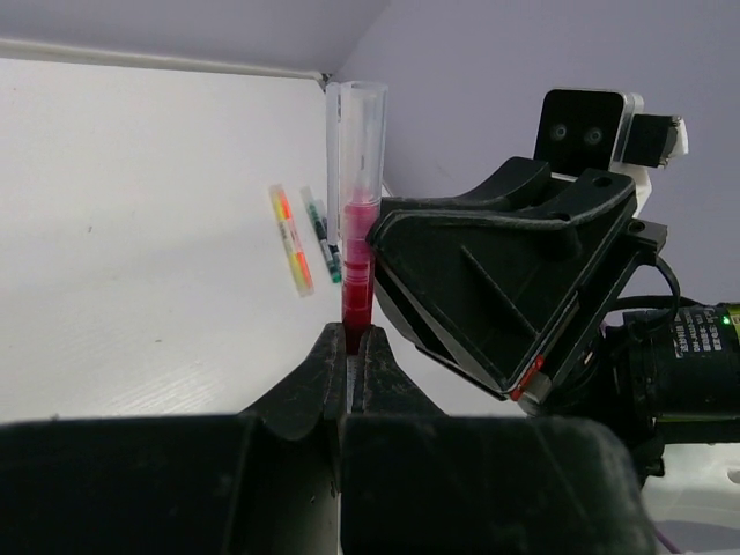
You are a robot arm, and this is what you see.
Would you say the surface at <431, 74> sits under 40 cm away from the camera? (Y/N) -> N.
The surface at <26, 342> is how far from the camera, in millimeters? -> 334 mm.
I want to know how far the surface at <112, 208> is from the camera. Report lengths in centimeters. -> 42.6 cm.
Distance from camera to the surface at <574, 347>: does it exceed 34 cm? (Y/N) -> N.
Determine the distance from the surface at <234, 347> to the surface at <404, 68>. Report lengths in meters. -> 0.536 m.
